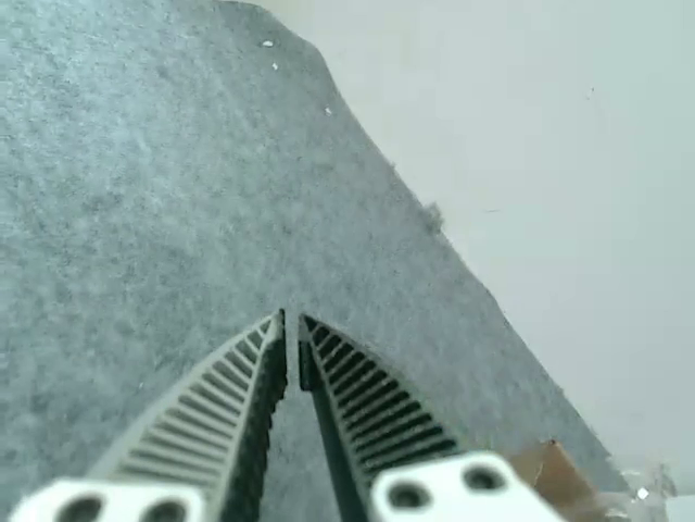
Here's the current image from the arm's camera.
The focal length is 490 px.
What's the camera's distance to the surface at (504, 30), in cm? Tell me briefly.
In camera coordinates, the surface at (504, 30) has a depth of 52.8 cm.

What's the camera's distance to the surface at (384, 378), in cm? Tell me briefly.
In camera coordinates, the surface at (384, 378) has a depth of 10.5 cm.

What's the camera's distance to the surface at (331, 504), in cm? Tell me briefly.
In camera coordinates, the surface at (331, 504) has a depth of 21.6 cm.

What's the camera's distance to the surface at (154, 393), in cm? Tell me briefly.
In camera coordinates, the surface at (154, 393) has a depth of 19.7 cm.

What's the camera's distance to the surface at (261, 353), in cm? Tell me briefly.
In camera coordinates, the surface at (261, 353) has a depth of 11.5 cm.

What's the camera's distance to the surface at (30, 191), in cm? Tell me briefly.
In camera coordinates, the surface at (30, 191) has a depth of 21.6 cm.

